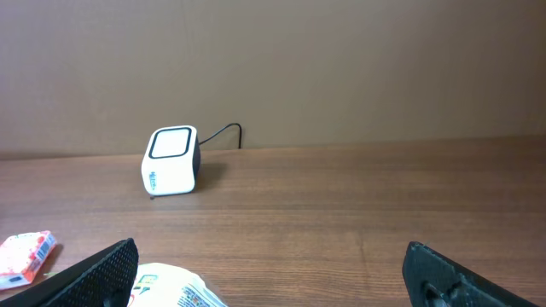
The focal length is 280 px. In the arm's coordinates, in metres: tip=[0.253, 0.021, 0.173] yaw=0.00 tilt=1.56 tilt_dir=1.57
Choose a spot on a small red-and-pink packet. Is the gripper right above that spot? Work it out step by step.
Small red-and-pink packet: at (27, 247)
Going straight down, the gripper lands: below the picture
Gap right in the picture ~ -0.331 m
Gap up in the picture ~ 0.197 m
Picture right, in the arm's axes = (cos(yaw), sin(yaw)) = (cos(0.00), sin(0.00)) = (1.000, 0.000)
Picture up, in the arm's axes = (-sin(yaw), cos(yaw)) = (0.000, 1.000)
Move = gap right * picture right + gap up * picture up = -0.331 * (1.000, 0.000) + 0.197 * (0.000, 1.000) = (-0.331, 0.197) m
Target = tip + move = (0.253, 0.021) + (-0.331, 0.197) = (-0.078, 0.218) m
Distance to move = sqrt((-0.331)**2 + 0.197**2) = 0.385 m
Lined up (within 0.02 m)? 0.385 >= 0.02, so no
